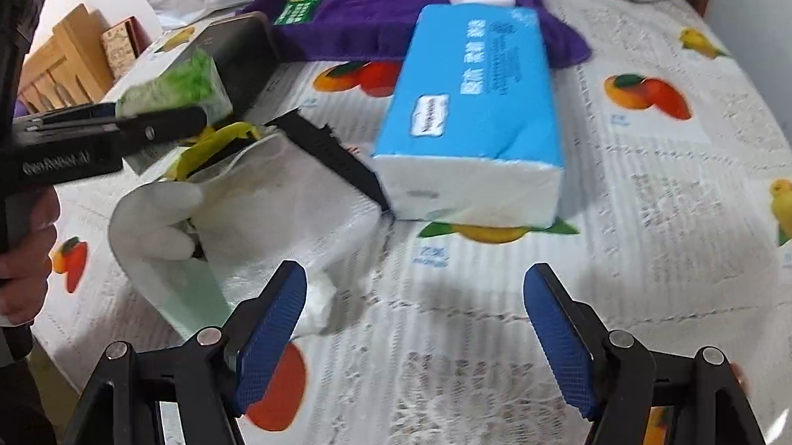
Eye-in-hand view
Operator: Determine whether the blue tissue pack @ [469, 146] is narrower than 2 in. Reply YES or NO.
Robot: NO
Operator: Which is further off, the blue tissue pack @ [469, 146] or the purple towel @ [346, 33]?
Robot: purple towel
